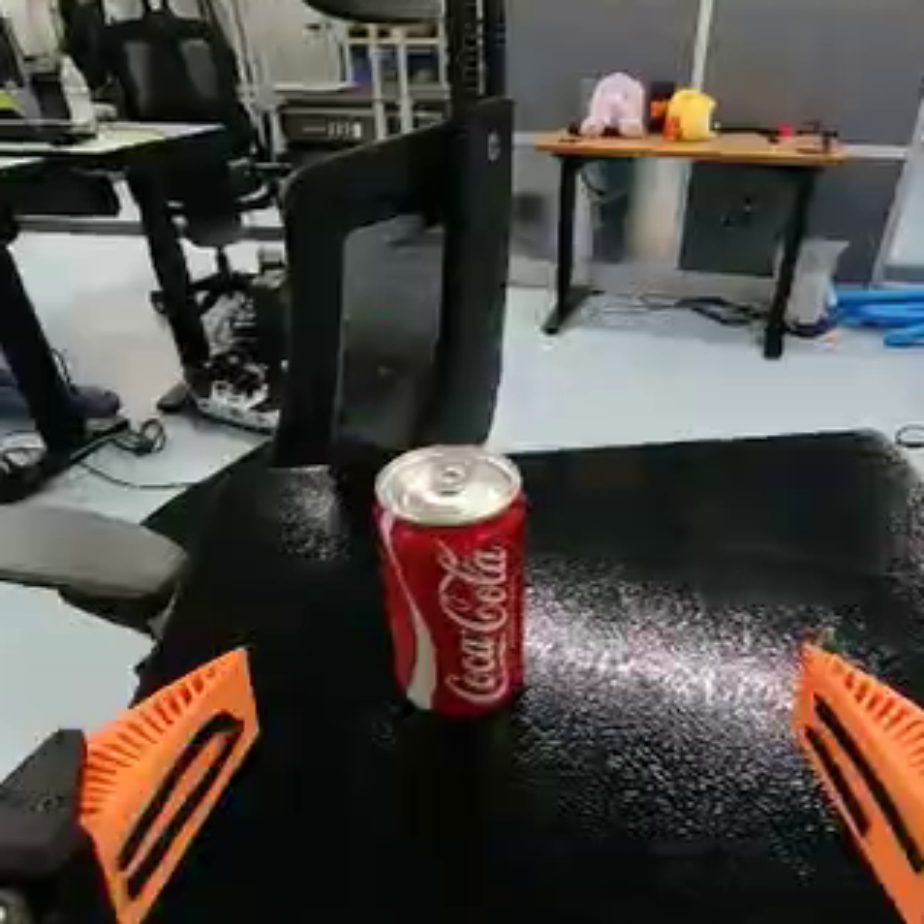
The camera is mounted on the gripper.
**Grasp planning: width of the red cola can?**
approx. 5.6 centimetres

**If I drew a straight line from the black office chair to the red cola can, how long would it be?**
approx. 40.1 centimetres

**From this vantage point, how far off is the red cola can?**
approx. 27.4 centimetres

